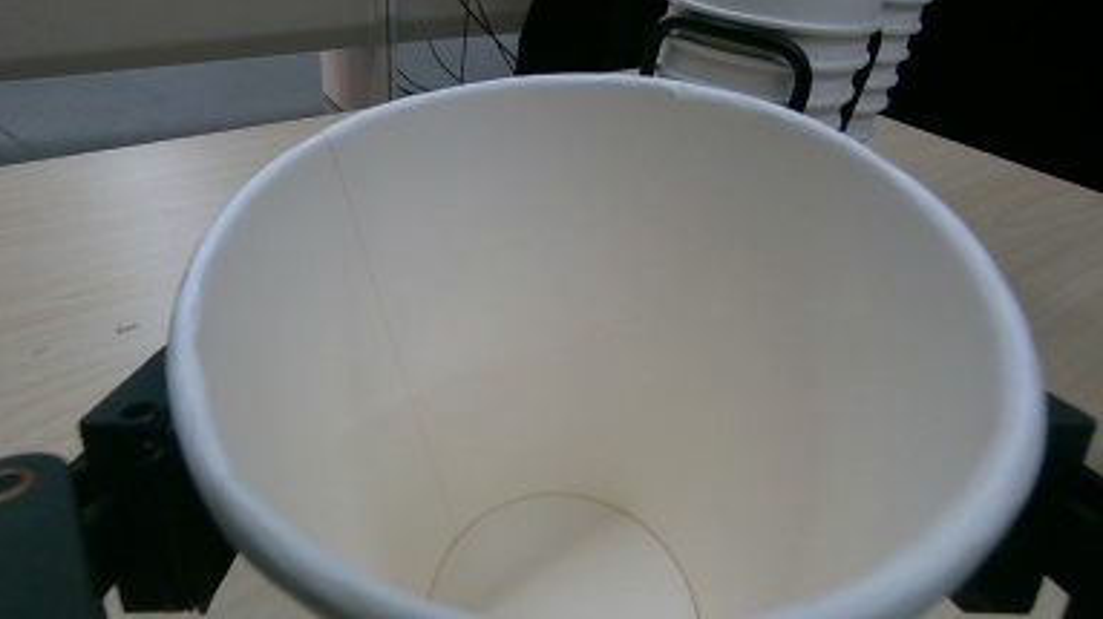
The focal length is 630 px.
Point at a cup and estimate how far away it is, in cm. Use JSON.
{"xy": [603, 361], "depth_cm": 14.4}
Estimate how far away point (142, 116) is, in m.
1.848
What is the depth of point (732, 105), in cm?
9.9
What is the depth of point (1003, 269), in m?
0.355
